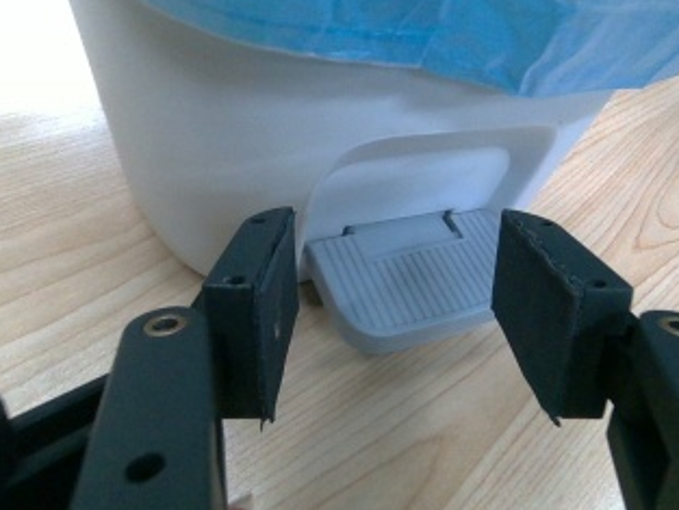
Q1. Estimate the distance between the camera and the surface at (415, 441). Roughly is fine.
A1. Roughly 143 mm

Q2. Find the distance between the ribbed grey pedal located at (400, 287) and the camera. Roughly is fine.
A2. Roughly 138 mm

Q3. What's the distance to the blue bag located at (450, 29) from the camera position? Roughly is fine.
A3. Roughly 76 mm

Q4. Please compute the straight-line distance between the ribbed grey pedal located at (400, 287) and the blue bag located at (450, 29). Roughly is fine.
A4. Roughly 78 mm

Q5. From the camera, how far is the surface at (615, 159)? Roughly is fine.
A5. Roughly 250 mm

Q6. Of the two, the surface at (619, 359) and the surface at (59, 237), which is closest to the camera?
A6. The surface at (619, 359)

